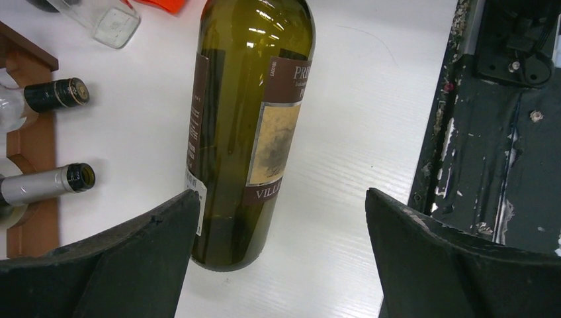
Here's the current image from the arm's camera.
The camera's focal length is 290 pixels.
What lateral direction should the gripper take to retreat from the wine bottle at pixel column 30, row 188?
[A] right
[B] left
[A] right
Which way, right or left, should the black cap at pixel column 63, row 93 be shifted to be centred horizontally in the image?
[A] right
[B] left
[A] right
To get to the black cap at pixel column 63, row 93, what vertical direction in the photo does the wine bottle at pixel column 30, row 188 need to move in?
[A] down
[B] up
[B] up
